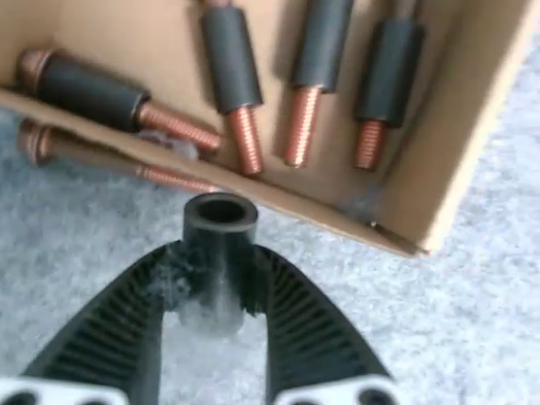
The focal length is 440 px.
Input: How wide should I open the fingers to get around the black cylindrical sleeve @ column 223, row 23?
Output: about 0.016 m
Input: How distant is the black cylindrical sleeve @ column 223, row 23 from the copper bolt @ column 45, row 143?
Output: about 0.077 m
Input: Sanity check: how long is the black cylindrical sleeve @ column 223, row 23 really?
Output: about 0.035 m
